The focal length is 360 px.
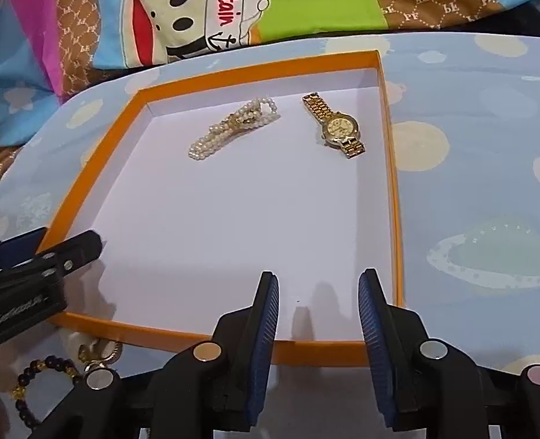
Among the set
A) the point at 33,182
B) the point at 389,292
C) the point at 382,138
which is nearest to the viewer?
the point at 389,292

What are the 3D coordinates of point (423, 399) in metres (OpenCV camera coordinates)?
(0.032, 0.040, 0.066)

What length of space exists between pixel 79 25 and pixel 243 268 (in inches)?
20.78

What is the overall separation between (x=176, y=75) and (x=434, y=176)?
0.283 meters

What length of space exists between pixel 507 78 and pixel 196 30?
0.360 meters

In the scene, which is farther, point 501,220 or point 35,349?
point 35,349

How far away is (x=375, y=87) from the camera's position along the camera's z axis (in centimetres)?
24.3

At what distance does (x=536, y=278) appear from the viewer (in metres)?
0.129

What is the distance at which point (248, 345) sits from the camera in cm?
8.6

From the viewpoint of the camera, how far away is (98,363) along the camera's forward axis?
16.9 centimetres

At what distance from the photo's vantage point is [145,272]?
199 mm

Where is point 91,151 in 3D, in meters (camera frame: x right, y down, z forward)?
(-0.171, -0.061, 0.307)

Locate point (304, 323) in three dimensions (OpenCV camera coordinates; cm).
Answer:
(1.4, 4.6, 15.5)

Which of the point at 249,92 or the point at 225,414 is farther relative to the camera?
the point at 249,92

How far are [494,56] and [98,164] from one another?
332 millimetres

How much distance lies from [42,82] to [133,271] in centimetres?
53.8

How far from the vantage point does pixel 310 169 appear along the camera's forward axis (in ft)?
0.698

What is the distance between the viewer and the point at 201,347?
8.4 centimetres

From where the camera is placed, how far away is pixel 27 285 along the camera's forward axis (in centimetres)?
13.5

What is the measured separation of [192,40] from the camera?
40.7cm

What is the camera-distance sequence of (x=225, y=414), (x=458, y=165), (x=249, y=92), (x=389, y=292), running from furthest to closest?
(x=249, y=92) > (x=458, y=165) > (x=389, y=292) > (x=225, y=414)

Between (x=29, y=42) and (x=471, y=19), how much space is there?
0.691m

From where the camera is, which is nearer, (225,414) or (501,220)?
(225,414)
